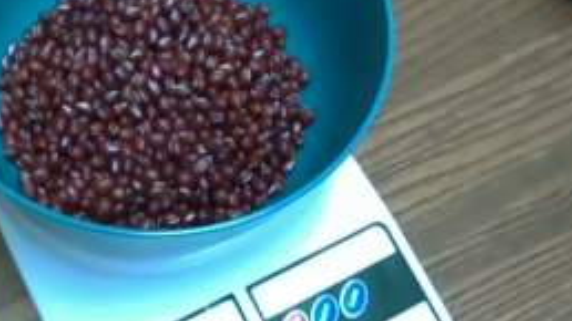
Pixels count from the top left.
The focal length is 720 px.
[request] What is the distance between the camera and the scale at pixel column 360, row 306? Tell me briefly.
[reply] Around 30.4 centimetres.
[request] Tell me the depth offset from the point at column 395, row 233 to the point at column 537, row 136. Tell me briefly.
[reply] By about 6.0 centimetres.
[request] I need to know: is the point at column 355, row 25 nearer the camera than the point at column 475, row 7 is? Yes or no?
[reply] yes
